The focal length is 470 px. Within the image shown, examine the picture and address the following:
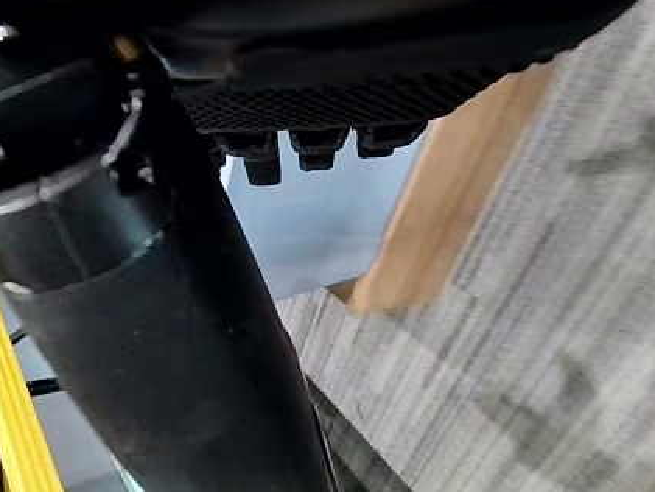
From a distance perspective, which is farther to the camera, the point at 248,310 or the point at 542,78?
the point at 542,78

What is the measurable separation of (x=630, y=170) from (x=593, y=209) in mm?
56

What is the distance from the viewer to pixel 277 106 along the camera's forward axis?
7.2 cm

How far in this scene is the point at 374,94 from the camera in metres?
0.068

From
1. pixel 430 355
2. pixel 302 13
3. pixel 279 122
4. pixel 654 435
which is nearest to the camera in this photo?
pixel 302 13

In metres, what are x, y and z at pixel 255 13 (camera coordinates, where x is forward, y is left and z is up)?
(0.052, 0.008, 0.024)

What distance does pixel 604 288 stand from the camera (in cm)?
62.8

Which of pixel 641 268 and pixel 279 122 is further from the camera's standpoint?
pixel 641 268

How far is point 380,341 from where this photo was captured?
0.893 meters

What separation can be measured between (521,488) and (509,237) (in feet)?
1.207

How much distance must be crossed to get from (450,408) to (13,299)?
81.1 centimetres

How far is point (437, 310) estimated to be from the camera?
0.797 metres

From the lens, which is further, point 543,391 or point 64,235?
point 543,391

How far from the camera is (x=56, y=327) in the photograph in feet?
0.186

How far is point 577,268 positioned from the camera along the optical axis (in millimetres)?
647

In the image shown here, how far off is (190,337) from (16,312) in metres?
0.023

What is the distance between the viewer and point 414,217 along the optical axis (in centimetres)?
61.0

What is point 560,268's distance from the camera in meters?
0.663

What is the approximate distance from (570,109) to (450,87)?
2.187 feet

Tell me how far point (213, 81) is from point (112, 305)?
3.2 cm

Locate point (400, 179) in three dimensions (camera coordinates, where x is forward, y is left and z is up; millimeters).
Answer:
(563, -81, 74)

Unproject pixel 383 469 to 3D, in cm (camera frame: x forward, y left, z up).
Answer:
(89.9, -10.9, -43.4)

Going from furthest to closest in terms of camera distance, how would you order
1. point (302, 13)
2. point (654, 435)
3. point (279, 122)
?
1. point (654, 435)
2. point (279, 122)
3. point (302, 13)
